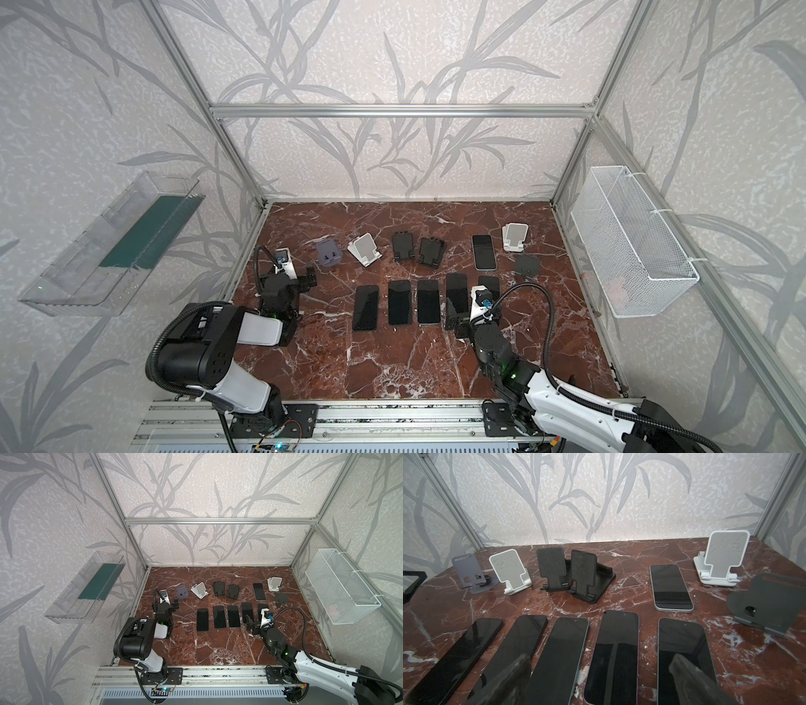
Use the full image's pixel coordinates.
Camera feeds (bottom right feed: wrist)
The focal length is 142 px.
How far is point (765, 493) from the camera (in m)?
0.429
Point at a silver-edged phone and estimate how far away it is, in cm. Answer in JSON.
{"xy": [670, 585], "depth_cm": 32.5}
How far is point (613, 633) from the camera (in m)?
0.255
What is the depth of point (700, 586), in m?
0.322
